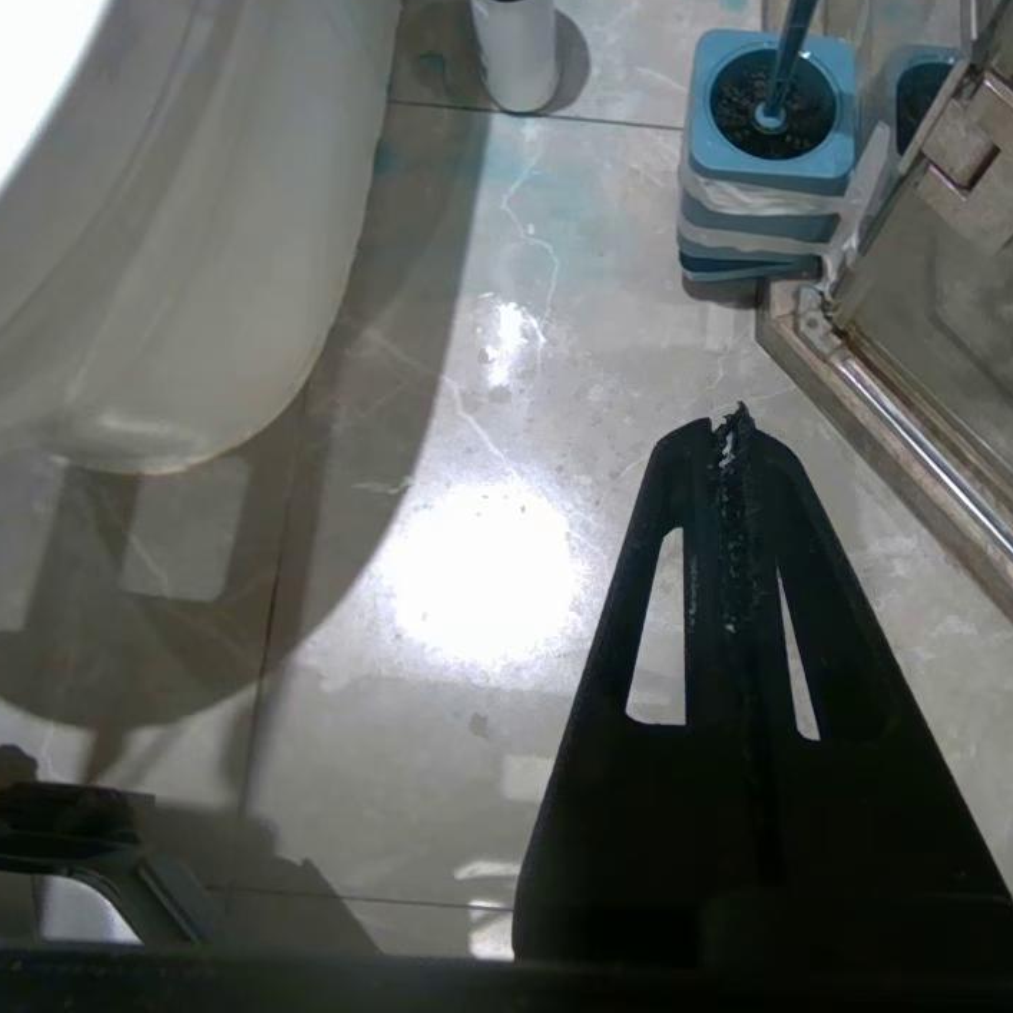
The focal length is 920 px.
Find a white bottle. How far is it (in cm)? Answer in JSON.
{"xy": [516, 39], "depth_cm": 64.9}
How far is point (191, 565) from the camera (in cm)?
63.6
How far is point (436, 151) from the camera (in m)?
0.72
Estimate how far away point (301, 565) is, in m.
0.64
